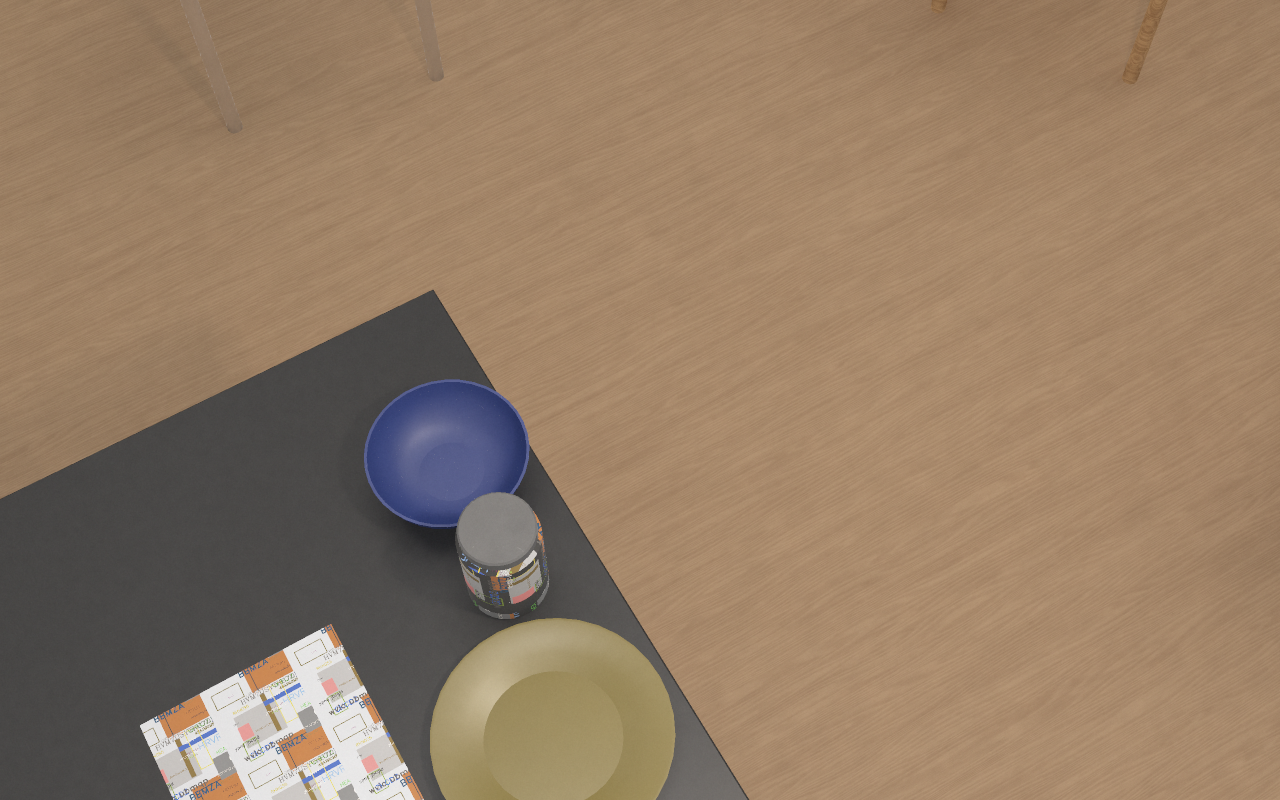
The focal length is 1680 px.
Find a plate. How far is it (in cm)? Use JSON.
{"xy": [553, 718], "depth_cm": 165.8}
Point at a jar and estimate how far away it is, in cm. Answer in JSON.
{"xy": [502, 555], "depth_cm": 159.6}
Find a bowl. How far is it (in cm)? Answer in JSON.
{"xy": [444, 451], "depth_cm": 180.1}
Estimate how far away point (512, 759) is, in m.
1.638
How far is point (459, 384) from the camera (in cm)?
179.1
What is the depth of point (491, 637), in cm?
168.3
